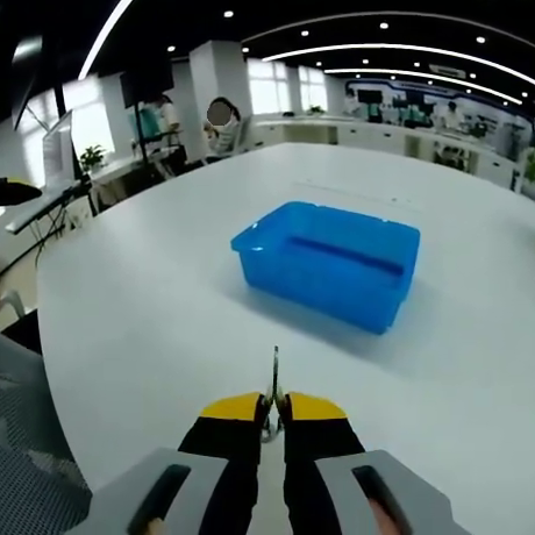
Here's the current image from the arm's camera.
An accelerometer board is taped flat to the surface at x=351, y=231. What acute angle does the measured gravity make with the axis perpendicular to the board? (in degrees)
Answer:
81
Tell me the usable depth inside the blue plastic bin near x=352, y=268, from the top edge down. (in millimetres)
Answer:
47
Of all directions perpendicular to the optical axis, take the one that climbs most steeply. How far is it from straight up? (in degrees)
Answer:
36
